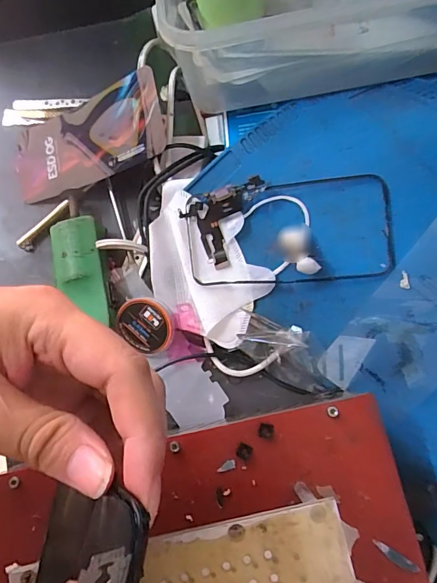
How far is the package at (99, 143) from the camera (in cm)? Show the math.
Edge pixels: (18, 176), (159, 106)
Real size ≈ 14.1 cm
Apparent size = √((159 − 18)² + (176 − 106)²) = 157 px
Focal length ≈ 420 px
Depth = focal length × real size ÷ apparent size = 420 × 14.1 ÷ 157 = 37.7 cm
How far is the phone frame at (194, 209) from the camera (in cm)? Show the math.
Edge pixels: (188, 244), (391, 224)
Real size ≈ 15.4 cm
Apparent size = √((391 − 188)² + (244 − 224)²) = 204 px
Depth = focal length × real size ÷ apparent size = 420 × 15.4 ÷ 204 = 31.7 cm
